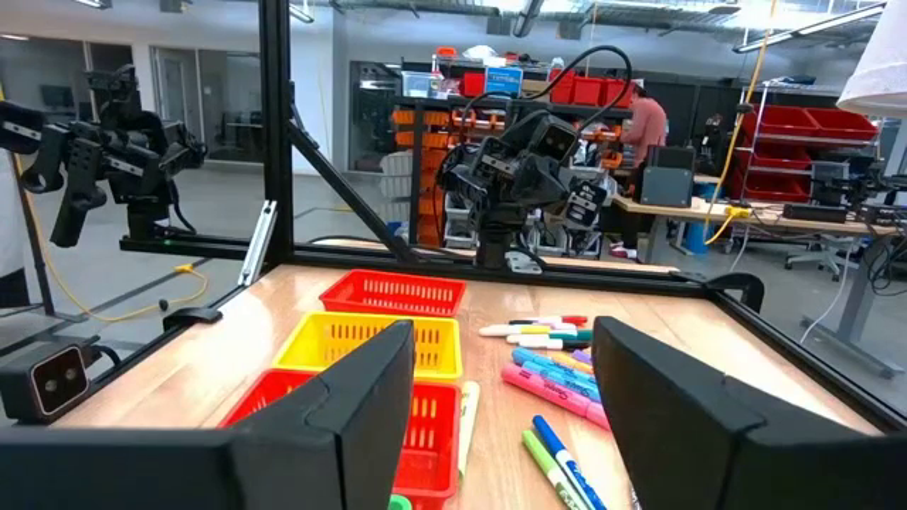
Q1. Q: fingertip offset to the green marker located at [543, 458] in gripper frame in metres?
A1. right: 0.055 m; down: 0.211 m; forward: 0.178 m

